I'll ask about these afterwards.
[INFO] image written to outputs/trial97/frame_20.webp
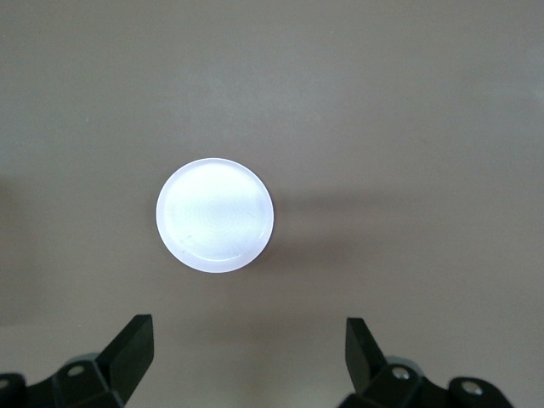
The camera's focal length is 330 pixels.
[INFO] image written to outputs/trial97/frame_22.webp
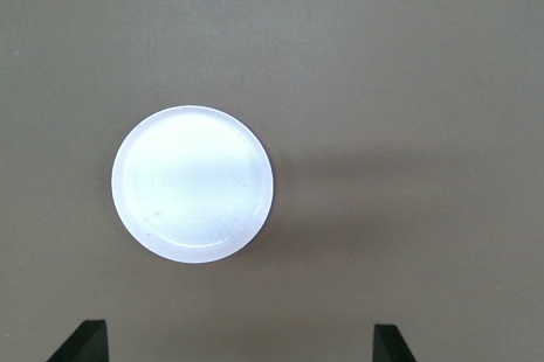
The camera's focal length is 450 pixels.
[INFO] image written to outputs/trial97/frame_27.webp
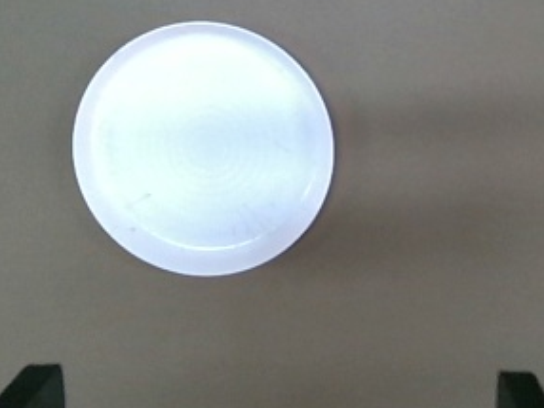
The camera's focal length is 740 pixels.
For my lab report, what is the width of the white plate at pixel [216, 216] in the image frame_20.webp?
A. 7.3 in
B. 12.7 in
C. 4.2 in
A
